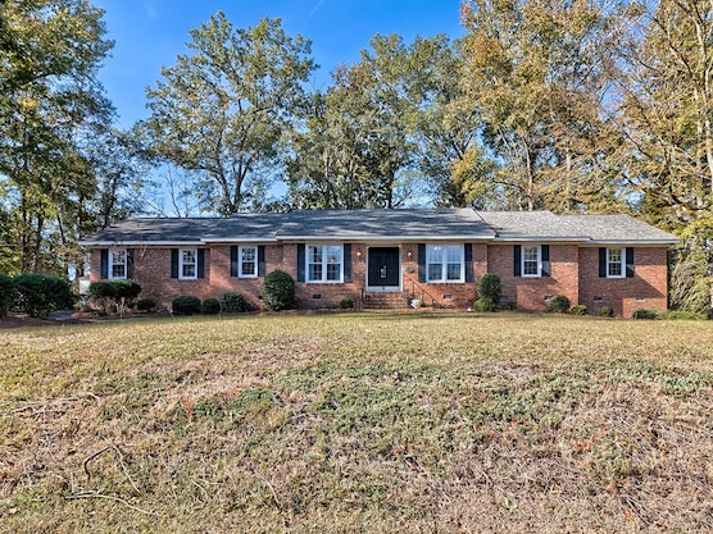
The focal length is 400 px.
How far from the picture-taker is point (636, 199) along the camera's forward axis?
1871 centimetres

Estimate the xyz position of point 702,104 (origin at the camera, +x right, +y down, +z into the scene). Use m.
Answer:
(12.25, -5.77, 13.71)

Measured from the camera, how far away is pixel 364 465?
11.9ft

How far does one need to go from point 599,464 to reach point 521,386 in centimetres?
118

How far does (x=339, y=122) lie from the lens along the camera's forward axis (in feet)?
86.8

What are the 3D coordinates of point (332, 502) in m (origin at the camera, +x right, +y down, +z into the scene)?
(-0.19, 1.91, 3.30)

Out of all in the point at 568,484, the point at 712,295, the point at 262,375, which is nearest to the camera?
the point at 568,484

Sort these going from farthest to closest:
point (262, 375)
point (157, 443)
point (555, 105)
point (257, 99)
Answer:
1. point (257, 99)
2. point (555, 105)
3. point (262, 375)
4. point (157, 443)

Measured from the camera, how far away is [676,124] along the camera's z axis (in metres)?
15.1

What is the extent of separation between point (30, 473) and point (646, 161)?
1941 centimetres

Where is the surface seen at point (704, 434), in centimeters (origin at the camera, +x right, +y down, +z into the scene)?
(337, 162, 375)

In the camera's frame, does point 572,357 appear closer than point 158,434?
No

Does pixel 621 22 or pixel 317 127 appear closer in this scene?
pixel 621 22

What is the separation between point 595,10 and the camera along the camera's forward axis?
19.0 metres

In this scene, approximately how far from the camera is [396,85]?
2760 cm

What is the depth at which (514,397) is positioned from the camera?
4.38 meters

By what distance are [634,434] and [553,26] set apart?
23.0 meters

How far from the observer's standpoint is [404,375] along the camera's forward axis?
16.3 feet

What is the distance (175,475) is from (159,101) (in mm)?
28248

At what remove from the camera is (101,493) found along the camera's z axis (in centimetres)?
352

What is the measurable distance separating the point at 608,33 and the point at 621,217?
763 cm

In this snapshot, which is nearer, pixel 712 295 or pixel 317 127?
pixel 712 295

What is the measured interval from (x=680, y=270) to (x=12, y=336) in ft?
68.0
